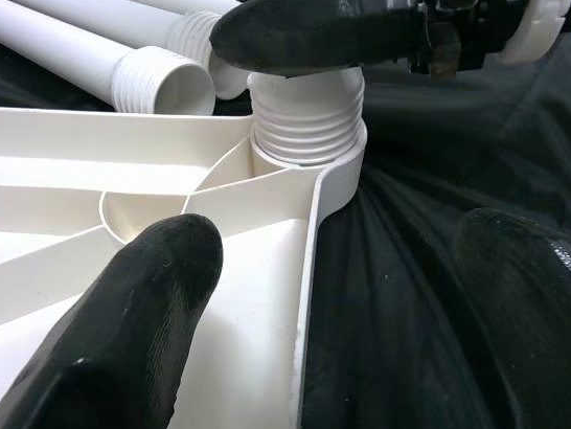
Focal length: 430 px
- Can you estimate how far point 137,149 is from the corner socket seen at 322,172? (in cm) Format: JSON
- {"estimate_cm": 10.6}
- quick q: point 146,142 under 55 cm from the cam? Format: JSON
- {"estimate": true}
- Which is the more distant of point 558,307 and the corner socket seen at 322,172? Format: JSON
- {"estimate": "corner socket seen at 322,172"}
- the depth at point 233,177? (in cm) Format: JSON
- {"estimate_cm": 20.7}
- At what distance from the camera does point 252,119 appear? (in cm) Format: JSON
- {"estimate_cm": 21.0}
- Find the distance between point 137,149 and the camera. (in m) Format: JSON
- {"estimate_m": 0.229}
